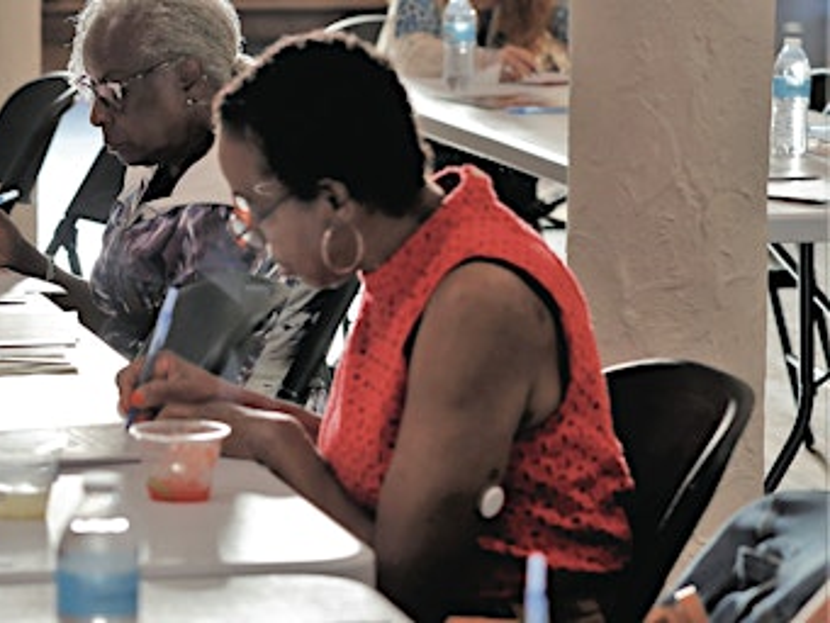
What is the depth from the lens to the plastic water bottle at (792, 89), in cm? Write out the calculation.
Edges: (792, 36), (789, 157)
Physical size across the view ≈ 27.7 cm
Size in pixels = √((792 - 789)² + (157 - 36)²) = 121 px
Focal length ≈ 2460 px
Depth = focal length × physical size / size in pixels = 2460 × 27.7 / 121 = 563.2 cm
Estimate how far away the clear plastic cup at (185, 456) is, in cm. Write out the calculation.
Edges: (128, 432), (230, 432)
Physical size across the view ≈ 10.7 cm
Size in pixels = 230 - 128 = 102 px
Depth = focal length × physical size / size in pixels = 2460 × 10.7 / 102 = 258.1 cm
